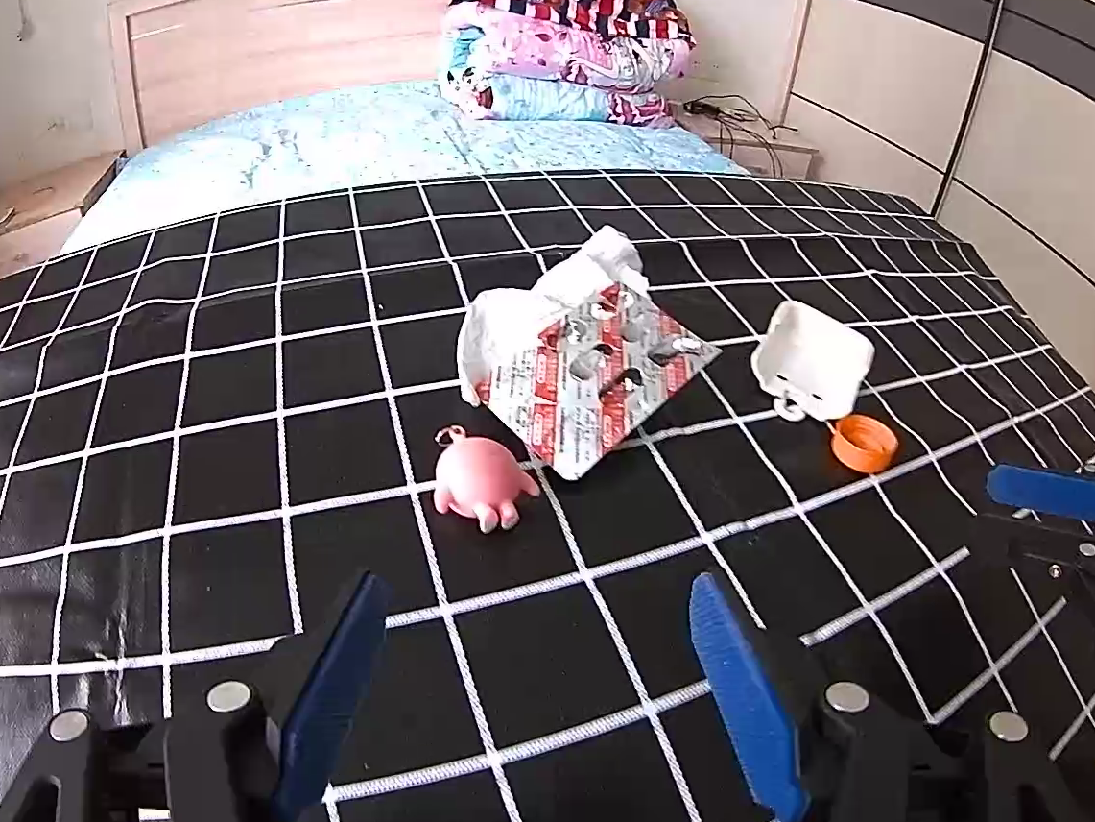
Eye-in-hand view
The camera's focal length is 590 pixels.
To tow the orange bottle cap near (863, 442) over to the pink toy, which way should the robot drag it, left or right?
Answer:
Left
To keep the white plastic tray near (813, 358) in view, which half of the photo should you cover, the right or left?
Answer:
Left
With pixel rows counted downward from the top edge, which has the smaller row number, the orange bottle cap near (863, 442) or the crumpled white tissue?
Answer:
The crumpled white tissue
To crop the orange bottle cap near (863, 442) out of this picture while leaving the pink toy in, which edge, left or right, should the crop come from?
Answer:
Right
